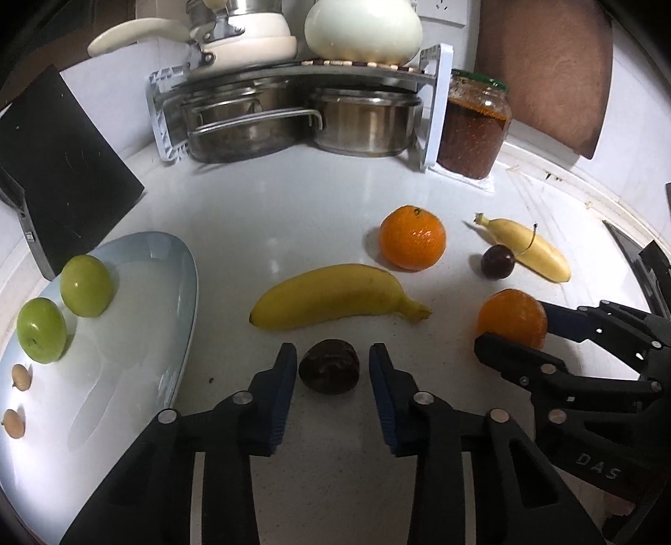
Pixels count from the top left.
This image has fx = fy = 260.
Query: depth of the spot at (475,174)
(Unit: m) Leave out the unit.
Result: 0.285
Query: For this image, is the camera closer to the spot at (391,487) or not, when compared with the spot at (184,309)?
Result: yes
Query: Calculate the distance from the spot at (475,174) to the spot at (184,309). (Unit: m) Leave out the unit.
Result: 0.357
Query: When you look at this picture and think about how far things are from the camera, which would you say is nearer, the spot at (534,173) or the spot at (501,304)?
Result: spot at (501,304)
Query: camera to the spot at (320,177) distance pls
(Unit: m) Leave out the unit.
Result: 0.273
